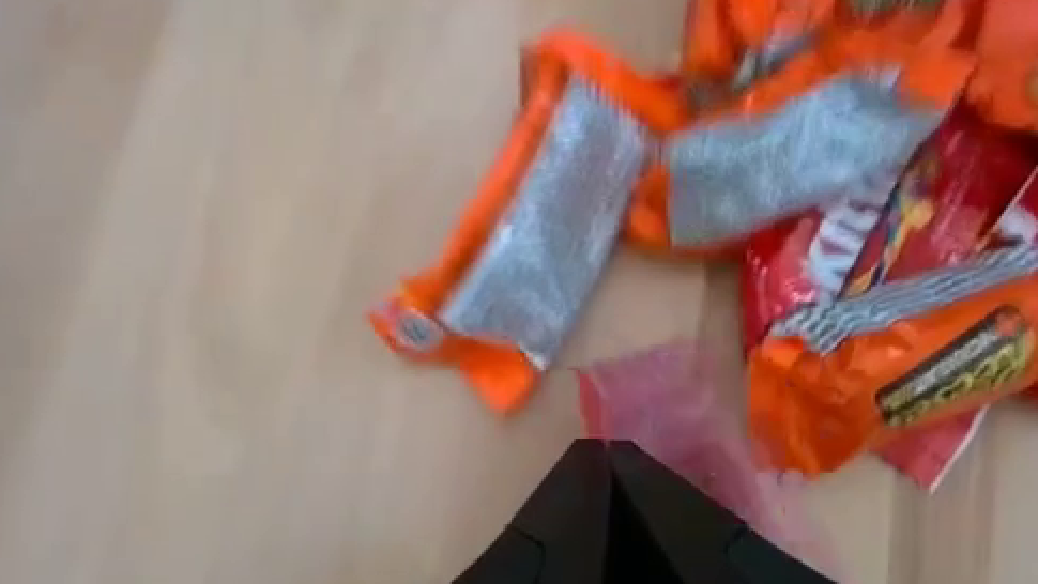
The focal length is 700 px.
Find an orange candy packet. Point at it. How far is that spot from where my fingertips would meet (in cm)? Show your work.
Where the fingertips would meet: at (616, 472), depth ≈ 11.0 cm
Orange candy packet: at (891, 358), depth ≈ 13.6 cm
Ahead = object depth - fingertip depth = 13.6 - 11.0 = 2.6 cm
Right of the fingertips ≈ 5.7 cm
Down from the fingertips ≈ -1.8 cm
Straight-line distance = sqrt(ahead^2 + right^2 + down^2) = sqrt(2.6^2 + 5.7^2 + (-1.8)^2) = 6.5 cm
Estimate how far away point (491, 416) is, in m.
0.15
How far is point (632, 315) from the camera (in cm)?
16.0
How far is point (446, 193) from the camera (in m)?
0.17
